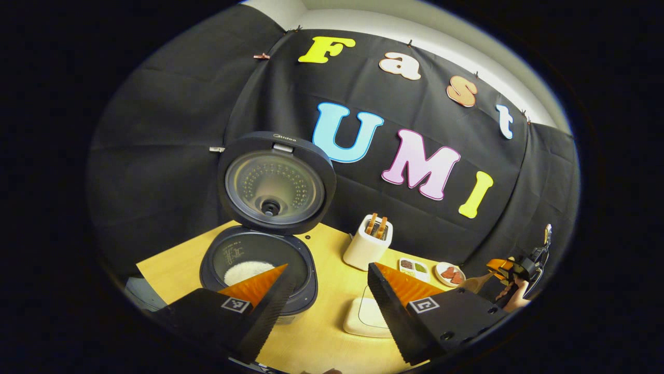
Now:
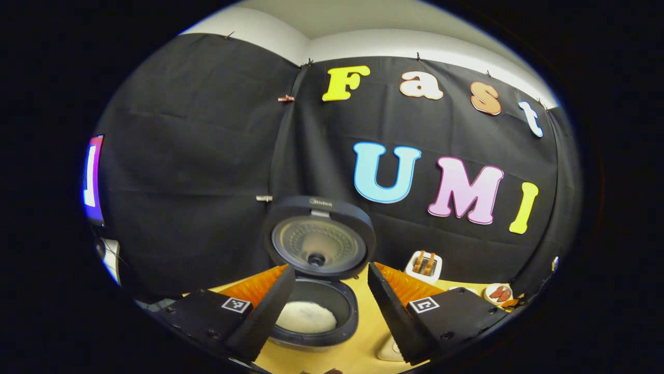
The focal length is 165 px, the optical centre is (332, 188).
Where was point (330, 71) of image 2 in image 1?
[315, 38]
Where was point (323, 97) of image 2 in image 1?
[300, 59]
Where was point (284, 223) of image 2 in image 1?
[240, 160]
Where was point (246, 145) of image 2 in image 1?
[210, 95]
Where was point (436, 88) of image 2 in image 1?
[415, 71]
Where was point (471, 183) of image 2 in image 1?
[427, 158]
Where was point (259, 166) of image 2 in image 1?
[218, 118]
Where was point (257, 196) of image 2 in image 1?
[210, 147]
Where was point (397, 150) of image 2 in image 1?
[361, 115]
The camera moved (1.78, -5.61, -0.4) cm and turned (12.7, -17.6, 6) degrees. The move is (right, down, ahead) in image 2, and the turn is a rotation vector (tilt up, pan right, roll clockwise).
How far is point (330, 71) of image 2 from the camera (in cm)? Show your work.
Same point in image 1: (315, 38)
Lens distortion: too large to triangulate
Depth ≈ 89.8 cm
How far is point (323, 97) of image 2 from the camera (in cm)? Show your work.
Same point in image 1: (300, 59)
Lens distortion: too large to triangulate
Depth ≈ 92.0 cm
